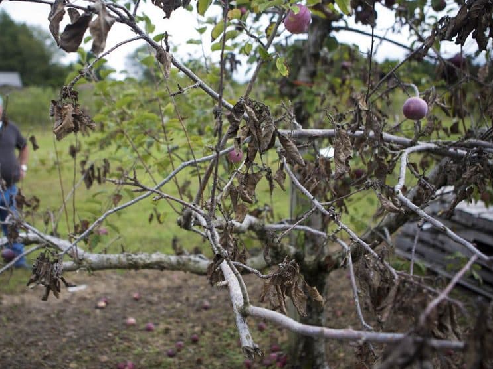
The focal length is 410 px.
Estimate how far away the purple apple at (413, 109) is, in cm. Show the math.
Edges: (402, 108), (428, 108)
Real size ≈ 10.7 cm
Size in the image = 428 - 402 = 26 px
Distance from the camera = focal length * real size / size in the image = 410 * 10.7 / 26 = 168.7 cm
